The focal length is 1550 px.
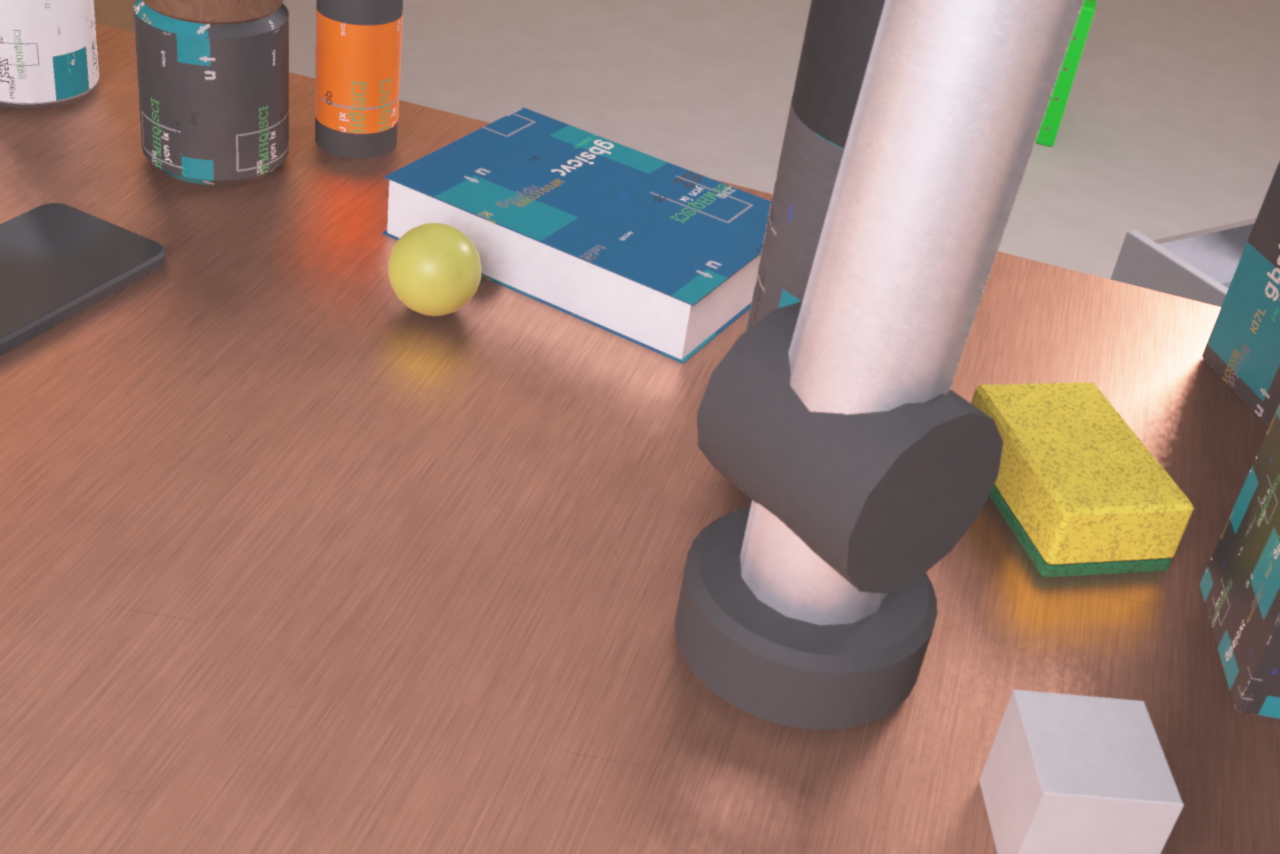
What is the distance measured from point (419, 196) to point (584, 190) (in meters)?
0.083

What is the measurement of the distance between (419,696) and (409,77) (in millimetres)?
2064

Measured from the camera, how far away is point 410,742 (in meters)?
0.508

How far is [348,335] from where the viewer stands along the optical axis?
0.702m

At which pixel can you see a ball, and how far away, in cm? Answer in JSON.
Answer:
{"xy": [434, 269], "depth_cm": 69.7}

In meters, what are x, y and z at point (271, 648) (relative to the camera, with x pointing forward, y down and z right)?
(0.535, 0.076, -0.127)

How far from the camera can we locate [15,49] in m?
0.822

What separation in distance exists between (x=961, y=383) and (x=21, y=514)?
16.49 inches

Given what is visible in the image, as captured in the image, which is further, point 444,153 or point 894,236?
point 444,153

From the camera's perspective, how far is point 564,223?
74.9 centimetres

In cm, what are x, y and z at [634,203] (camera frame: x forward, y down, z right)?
(77.6, -11.2, -0.3)

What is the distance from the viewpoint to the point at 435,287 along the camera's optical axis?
2.295 ft

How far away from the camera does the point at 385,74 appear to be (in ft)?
2.715

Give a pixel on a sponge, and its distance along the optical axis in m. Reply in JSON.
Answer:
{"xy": [1080, 482], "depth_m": 0.620}

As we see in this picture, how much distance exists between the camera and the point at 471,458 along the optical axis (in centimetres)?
63.9

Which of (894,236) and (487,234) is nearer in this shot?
(894,236)

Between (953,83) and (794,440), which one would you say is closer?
(953,83)

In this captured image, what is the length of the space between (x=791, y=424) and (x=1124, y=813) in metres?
0.156

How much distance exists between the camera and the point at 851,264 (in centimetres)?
46.2
